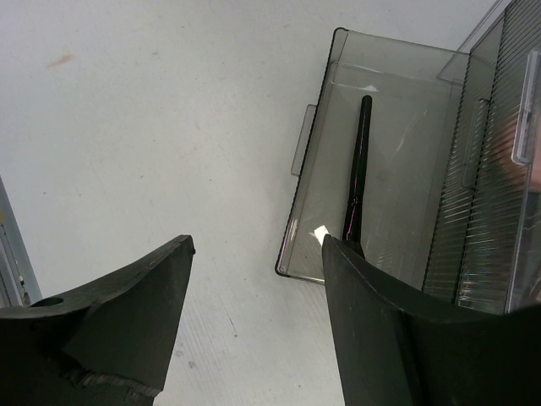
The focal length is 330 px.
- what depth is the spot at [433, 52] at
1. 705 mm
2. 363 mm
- 2. 363 mm
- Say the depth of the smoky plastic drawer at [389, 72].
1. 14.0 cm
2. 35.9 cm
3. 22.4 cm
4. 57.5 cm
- 2. 35.9 cm
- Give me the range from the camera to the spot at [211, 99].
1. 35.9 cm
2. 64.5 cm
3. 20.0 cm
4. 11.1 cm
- 1. 35.9 cm
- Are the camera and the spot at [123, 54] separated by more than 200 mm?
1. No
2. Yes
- 2. Yes
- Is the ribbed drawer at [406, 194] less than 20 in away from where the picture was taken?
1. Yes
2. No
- 1. Yes
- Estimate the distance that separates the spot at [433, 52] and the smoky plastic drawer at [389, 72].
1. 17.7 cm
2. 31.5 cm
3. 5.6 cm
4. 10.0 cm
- 3. 5.6 cm
